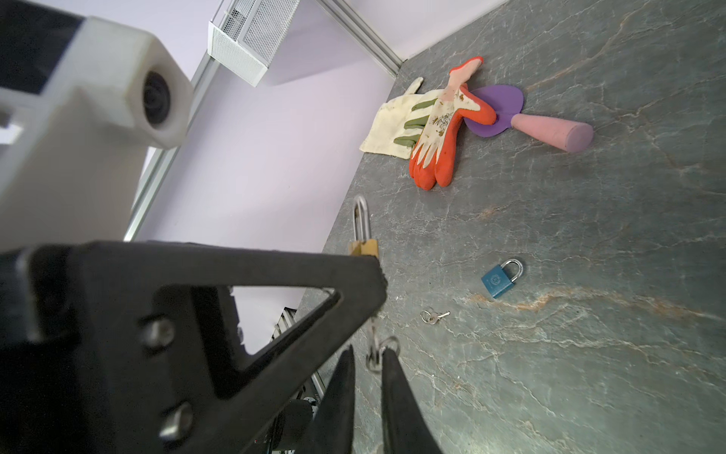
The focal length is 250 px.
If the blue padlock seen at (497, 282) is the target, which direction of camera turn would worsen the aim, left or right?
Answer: left
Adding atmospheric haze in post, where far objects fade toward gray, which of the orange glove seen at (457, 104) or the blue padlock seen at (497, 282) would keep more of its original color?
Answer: the blue padlock
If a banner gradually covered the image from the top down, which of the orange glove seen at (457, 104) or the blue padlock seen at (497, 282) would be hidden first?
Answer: the orange glove
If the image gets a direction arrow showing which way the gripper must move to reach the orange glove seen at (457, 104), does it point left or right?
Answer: right
